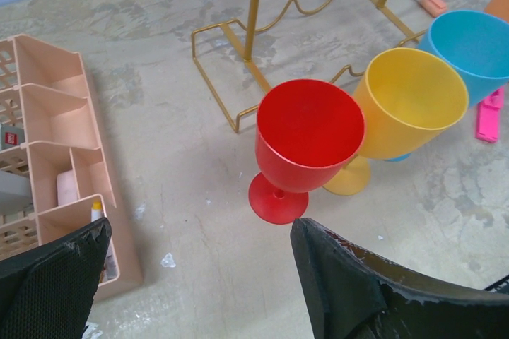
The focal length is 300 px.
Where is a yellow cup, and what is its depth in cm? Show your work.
Location: (411, 94)
Edge pixels: (406, 48), (415, 148)
Size in the image = sqrt((415 - 406)**2 + (148 - 48)**2) = 100 px
Real size ~ 8.9 cm
Distance from the camera = focal length * real size / size in the image = 300 * 8.9 / 100 = 26.7 cm
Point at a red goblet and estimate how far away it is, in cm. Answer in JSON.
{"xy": [311, 116], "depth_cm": 27.8}
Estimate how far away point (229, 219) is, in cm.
37.0
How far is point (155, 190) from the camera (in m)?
0.385
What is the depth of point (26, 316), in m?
0.084
